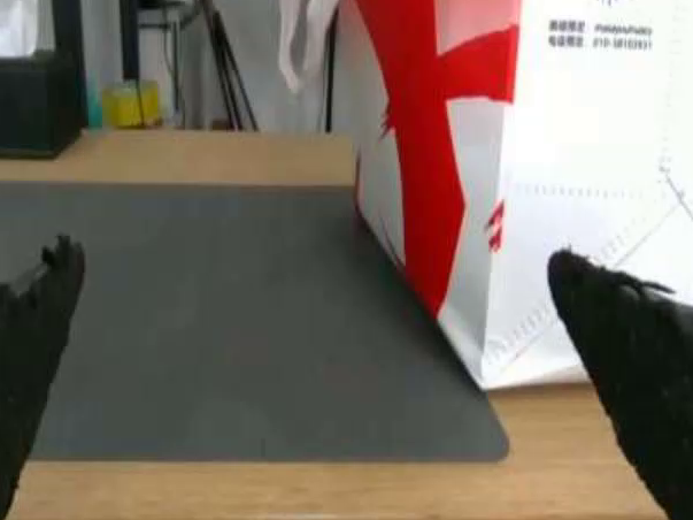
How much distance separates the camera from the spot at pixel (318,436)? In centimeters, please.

Around 31.3 cm.

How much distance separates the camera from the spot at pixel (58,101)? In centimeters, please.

Around 69.3 cm.

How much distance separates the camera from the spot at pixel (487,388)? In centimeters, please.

Around 36.1 cm.

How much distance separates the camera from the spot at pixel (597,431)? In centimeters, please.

Around 34.5 cm.

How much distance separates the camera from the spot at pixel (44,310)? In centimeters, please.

Around 9.7 cm.

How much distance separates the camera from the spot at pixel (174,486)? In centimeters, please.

Around 27.4 cm.

